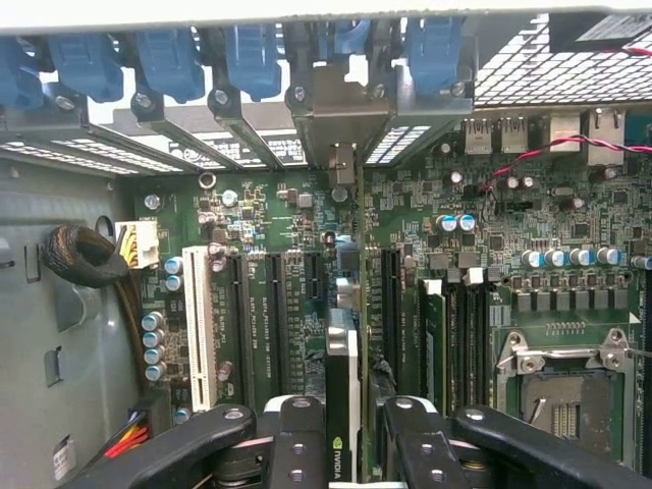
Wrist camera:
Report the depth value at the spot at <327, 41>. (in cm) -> around 9.8 centimetres
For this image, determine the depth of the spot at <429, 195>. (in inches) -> around 8.4 inches
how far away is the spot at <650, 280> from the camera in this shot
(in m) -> around 0.216 metres
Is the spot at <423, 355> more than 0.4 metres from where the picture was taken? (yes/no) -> no
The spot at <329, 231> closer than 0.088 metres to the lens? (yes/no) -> no
